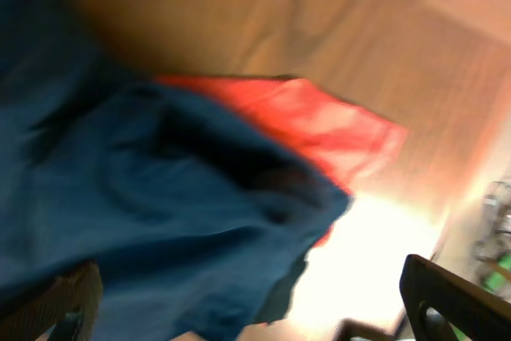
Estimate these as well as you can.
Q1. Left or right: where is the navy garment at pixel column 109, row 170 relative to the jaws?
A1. Going by the photo, left.

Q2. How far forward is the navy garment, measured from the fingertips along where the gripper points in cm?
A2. I'd say 12.8 cm.

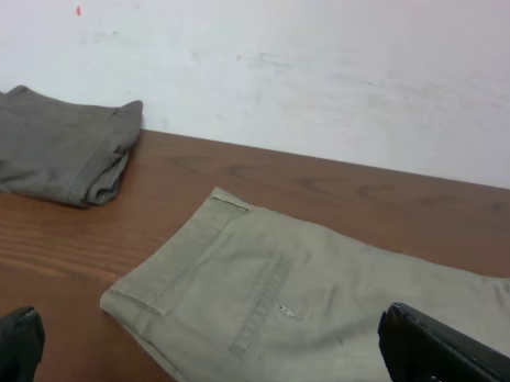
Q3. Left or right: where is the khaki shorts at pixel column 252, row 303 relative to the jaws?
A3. Going by the photo, right.

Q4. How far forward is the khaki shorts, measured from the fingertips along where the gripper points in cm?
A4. I'd say 17.4 cm.

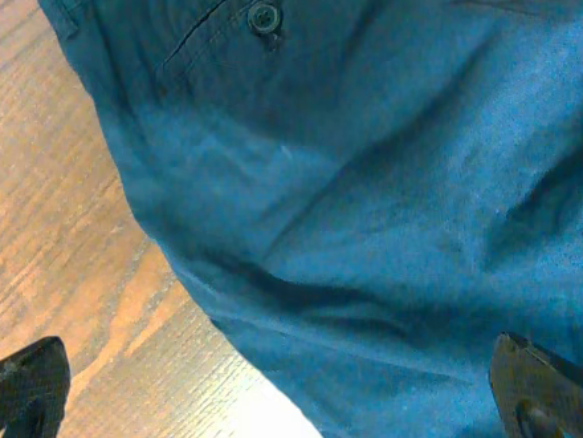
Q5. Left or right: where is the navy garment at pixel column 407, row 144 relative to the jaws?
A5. Going by the photo, right.

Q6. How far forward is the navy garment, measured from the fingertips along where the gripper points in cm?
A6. I'd say 10.6 cm.

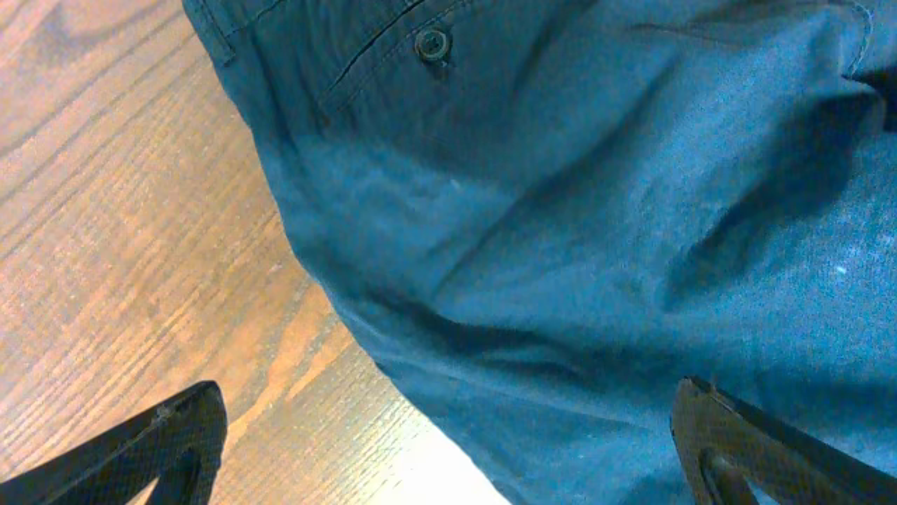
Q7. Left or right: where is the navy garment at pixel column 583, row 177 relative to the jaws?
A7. Going by the photo, right.

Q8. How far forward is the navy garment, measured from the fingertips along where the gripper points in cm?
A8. I'd say 10.6 cm.

